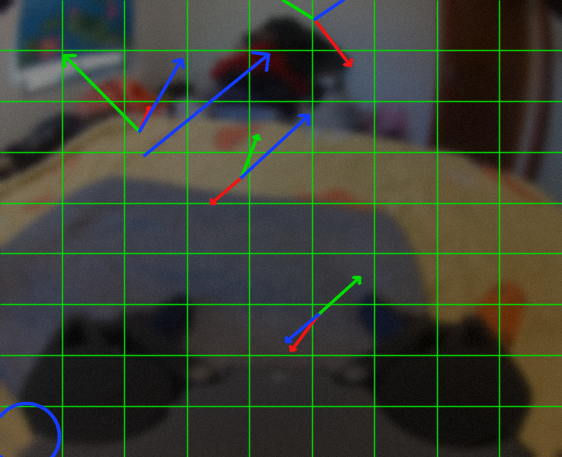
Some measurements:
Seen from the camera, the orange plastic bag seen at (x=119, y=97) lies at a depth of 75.3 centimetres.
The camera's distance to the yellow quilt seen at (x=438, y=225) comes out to 23.9 centimetres.
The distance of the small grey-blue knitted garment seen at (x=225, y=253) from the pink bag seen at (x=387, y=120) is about 185.0 centimetres.
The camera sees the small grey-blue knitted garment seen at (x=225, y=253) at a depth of 18.9 centimetres.
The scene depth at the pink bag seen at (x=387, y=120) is 162.2 centimetres.
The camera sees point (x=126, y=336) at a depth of 7.3 centimetres.
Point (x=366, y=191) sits 30.8 centimetres from the camera.
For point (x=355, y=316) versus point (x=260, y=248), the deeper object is point (x=260, y=248).
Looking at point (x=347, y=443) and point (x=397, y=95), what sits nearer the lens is point (x=347, y=443).
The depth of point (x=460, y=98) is 148.4 centimetres.
